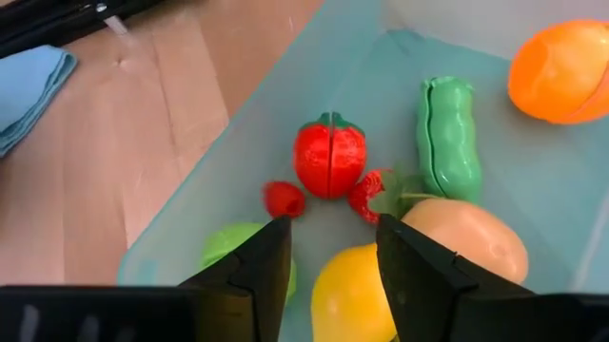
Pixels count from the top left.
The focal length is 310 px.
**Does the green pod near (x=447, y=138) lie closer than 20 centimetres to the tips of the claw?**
Yes

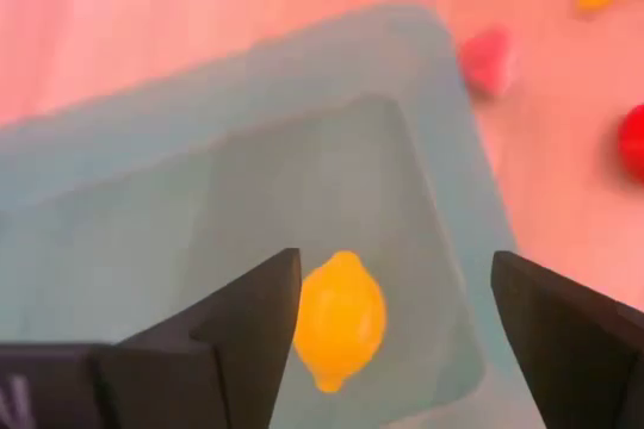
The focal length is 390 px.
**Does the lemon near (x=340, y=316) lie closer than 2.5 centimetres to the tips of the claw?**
No

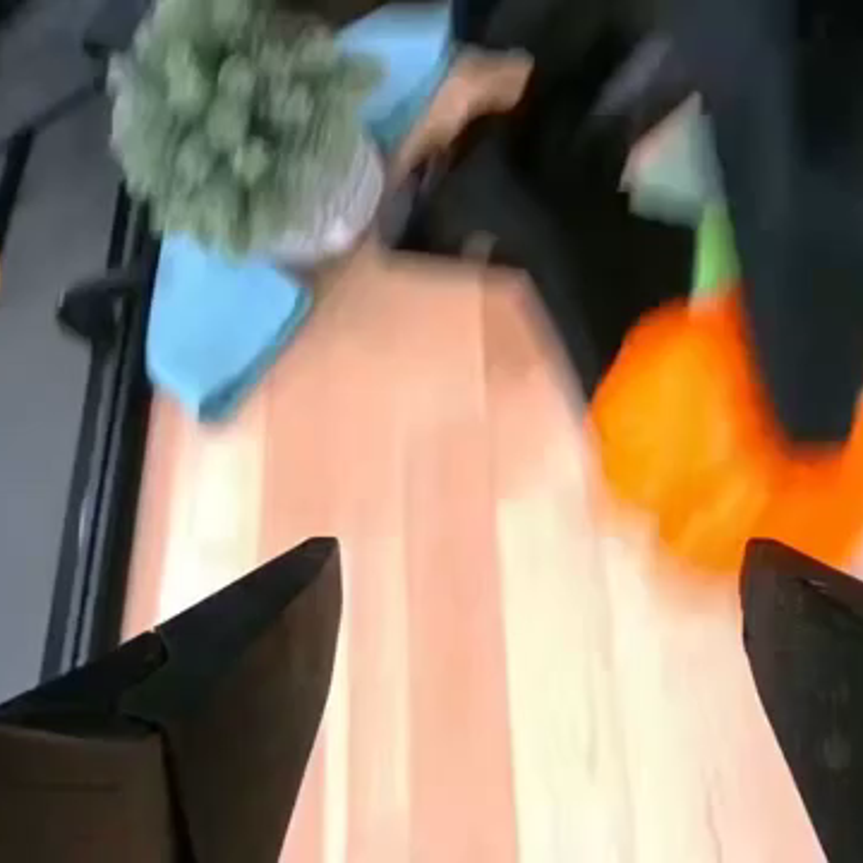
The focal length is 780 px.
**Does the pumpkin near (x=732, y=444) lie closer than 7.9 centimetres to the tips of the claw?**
Yes

